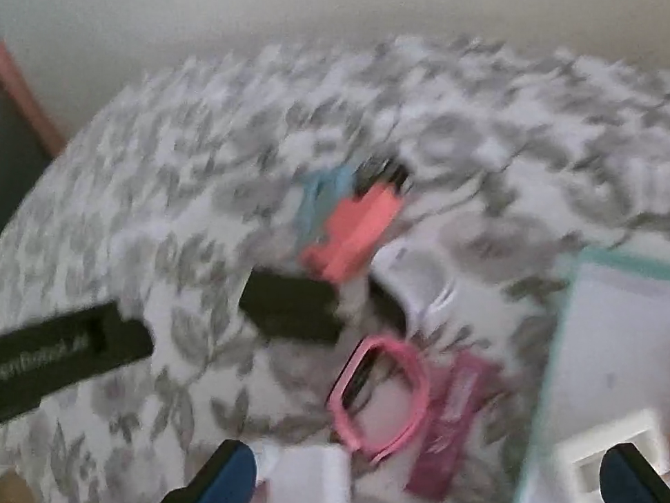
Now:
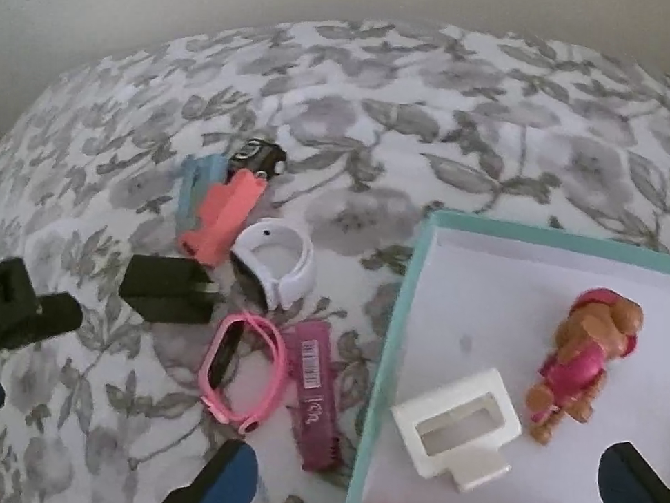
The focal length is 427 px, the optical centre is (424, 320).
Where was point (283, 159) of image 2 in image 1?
[408, 176]
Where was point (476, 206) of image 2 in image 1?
[612, 240]
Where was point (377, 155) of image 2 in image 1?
[508, 181]
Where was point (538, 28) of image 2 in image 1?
[643, 55]
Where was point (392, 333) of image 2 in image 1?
[550, 369]
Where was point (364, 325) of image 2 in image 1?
[510, 358]
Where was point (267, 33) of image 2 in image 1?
[369, 43]
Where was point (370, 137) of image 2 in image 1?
[498, 160]
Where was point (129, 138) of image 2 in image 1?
[227, 142]
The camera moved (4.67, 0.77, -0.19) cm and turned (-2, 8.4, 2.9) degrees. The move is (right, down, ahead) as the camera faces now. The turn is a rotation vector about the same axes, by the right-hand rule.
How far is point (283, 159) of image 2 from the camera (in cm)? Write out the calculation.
Same point in image 1: (408, 176)
Lens distortion: too large to triangulate
Estimated depth ≈ 29.1 cm
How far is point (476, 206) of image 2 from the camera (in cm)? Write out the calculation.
Same point in image 1: (612, 240)
Lens distortion: too large to triangulate
Estimated depth ≈ 26.8 cm
